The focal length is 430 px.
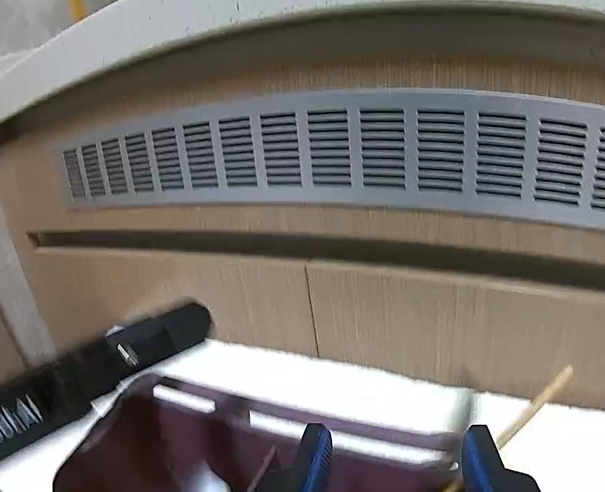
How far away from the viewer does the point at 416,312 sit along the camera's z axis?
0.316 m

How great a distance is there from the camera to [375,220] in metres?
0.299

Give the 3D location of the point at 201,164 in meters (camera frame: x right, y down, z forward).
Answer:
(-0.084, -0.068, 0.345)

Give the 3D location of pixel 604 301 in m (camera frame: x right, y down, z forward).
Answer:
(0.206, 0.031, 0.243)

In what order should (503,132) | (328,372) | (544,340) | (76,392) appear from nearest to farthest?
(76,392)
(503,132)
(544,340)
(328,372)

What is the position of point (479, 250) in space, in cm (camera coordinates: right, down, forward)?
(12.0, 0.1, 28.0)

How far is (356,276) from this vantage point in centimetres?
32.8

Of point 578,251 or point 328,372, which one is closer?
point 578,251

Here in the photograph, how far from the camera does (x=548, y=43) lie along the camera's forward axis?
0.664 feet

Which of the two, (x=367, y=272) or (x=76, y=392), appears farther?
(x=367, y=272)

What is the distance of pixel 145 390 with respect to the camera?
0.215 meters

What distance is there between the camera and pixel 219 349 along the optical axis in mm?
413

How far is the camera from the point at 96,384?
11.3 cm

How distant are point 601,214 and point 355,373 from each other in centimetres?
23.5

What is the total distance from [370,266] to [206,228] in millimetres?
146

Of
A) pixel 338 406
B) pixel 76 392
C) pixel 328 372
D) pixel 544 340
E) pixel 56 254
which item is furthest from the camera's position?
pixel 56 254

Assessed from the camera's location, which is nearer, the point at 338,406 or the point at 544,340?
the point at 544,340

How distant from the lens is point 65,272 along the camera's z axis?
0.515 metres

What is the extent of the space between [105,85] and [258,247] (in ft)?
0.715

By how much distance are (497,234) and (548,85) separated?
10.4cm

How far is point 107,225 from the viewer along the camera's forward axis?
43.2cm

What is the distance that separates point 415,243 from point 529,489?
0.236 m

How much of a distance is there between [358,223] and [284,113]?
0.312ft
